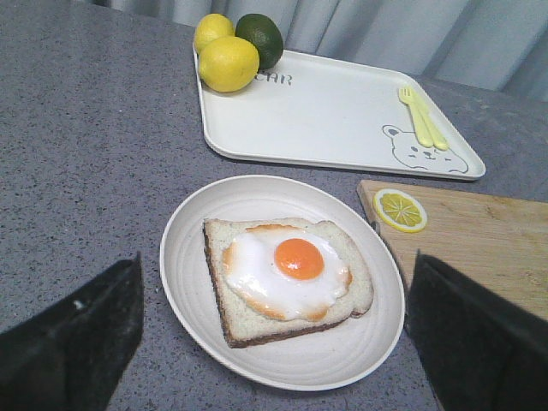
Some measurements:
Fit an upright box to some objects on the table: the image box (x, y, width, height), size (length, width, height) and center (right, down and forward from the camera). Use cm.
- white round plate: [159, 176, 245, 215], [19.4, 19.0, 2.3], [0.9, 5.3, 34.8] cm

